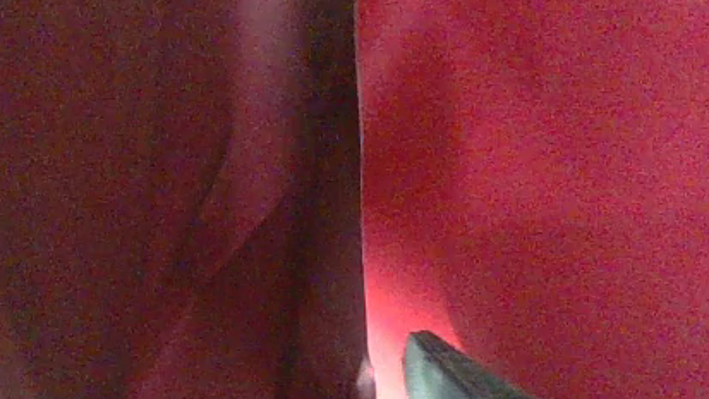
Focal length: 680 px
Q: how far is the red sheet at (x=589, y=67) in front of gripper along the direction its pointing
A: 3.8 centimeters
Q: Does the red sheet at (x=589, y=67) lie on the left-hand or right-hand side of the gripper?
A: Right
